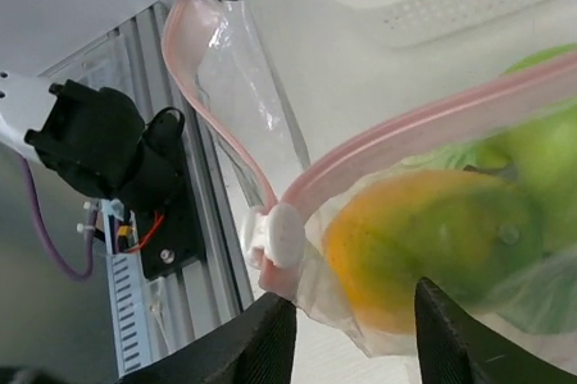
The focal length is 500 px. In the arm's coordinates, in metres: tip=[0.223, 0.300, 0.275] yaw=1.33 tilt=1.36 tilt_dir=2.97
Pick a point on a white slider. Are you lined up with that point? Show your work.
White slider: at (278, 234)
Going straight down, the gripper lands at: (379, 325)
Error right in the image ≈ -0.009 m
Error up in the image ≈ 0.008 m
Image right, in the arm's axes = (cos(yaw), sin(yaw)) = (cos(1.33), sin(1.33)) = (0.238, 0.971)
Image up, in the arm's axes = (-sin(yaw), cos(yaw)) = (-0.971, 0.238)
Move = error right · image right + error up · image up = -0.009 · (0.238, 0.971) + 0.008 · (-0.971, 0.238) = (-0.010, -0.007) m
Goal = tip + move = (0.223, 0.300) + (-0.010, -0.007) = (0.213, 0.293) m
Distance to move = √((-0.010)² + (-0.007)²) = 0.012 m
Lined up (within 0.02 m)? 0.012 < 0.02, so yes
